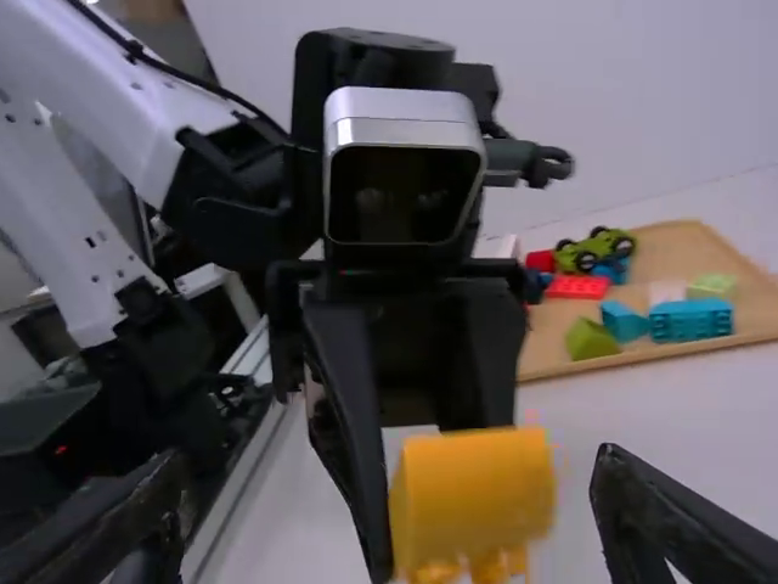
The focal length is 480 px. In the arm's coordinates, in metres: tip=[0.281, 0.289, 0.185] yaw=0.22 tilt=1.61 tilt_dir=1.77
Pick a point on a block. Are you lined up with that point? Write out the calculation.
Block: at (477, 493)
Going straight down, the gripper lands at: (397, 480)
Offset right in the image ≈ 0.015 m
Offset up in the image ≈ -0.003 m
Image right, in the arm's axes = (cos(yaw), sin(yaw)) = (cos(0.22), sin(0.22)) = (0.976, 0.218)
Image up, in the arm's axes = (-sin(yaw), cos(yaw)) = (-0.218, 0.976)
Move = offset right × image right + offset up × image up = 0.015 × (0.976, 0.218) + (-0.003) × (-0.218, 0.976) = (0.015, 0.000) m
New position = tip + move = (0.281, 0.289) + (0.015, 0.000) = (0.296, 0.289) m
Distance to move = √(0.015² + 0.000²) = 0.015 m
Lined up (within 0.02 m)? 0.015 < 0.02, so yes
